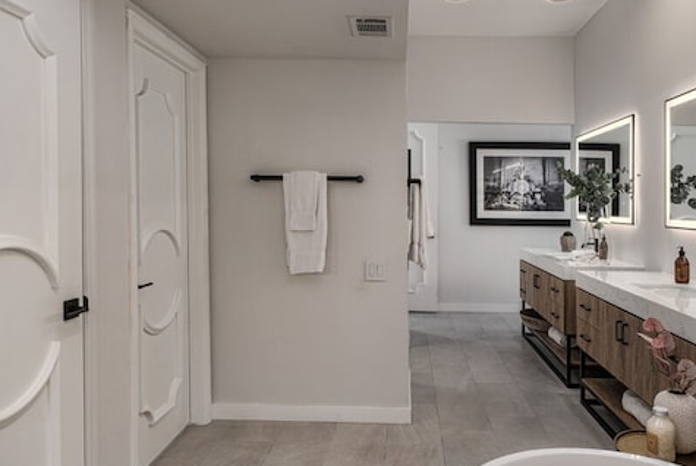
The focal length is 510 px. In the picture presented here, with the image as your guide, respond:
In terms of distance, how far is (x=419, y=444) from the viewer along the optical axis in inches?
111

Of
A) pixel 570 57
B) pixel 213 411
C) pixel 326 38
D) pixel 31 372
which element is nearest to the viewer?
pixel 31 372

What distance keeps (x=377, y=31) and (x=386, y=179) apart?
34.5 inches

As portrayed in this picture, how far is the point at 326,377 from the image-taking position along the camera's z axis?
315 cm

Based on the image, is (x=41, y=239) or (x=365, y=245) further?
(x=365, y=245)

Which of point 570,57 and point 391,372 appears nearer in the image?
point 391,372

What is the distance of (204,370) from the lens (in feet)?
10.3

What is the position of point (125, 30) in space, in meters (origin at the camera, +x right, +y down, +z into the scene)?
(-0.93, -0.85, 2.21)

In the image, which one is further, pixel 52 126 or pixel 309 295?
pixel 309 295

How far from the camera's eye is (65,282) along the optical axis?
1.83 metres

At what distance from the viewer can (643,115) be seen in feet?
11.0

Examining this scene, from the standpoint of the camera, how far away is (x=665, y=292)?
2586mm

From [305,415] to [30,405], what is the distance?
5.81 ft

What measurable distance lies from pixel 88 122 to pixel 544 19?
3805 millimetres

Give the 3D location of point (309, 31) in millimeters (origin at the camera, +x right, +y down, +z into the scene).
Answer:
(-186, -1006, 2566)

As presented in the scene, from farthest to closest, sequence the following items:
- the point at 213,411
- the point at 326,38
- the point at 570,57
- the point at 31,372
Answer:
1. the point at 570,57
2. the point at 213,411
3. the point at 326,38
4. the point at 31,372

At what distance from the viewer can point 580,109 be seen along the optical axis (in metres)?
4.52

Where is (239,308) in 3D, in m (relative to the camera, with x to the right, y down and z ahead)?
(-0.66, 0.46, 3.18)

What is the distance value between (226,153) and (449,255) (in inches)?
154

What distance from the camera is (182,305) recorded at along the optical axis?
300cm

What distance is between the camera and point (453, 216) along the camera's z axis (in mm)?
6384

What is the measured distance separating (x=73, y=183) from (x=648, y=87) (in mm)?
3381

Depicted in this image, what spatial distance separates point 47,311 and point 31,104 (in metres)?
0.66
